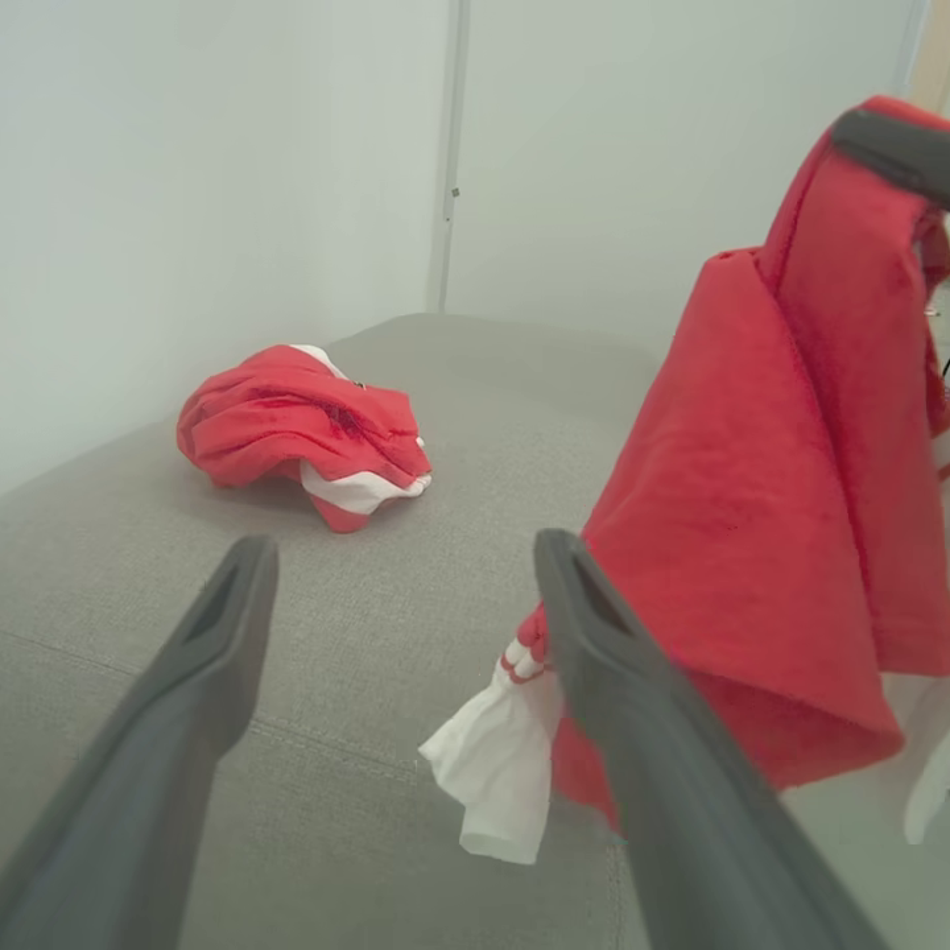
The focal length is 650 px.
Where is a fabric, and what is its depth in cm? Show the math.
Pixel: (279, 417)
Opposite edges: (198, 389), (430, 479)
Span in pixels = sqrt((430 - 198)**2 + (479 - 389)**2) = 249 px
True span ~ 17.9 cm
Depth = focal length * true span / span in pixels = 650 * 17.9 / 249 = 46.7 cm
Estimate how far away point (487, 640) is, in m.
0.365
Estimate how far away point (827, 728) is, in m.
0.174
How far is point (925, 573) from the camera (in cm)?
16.5
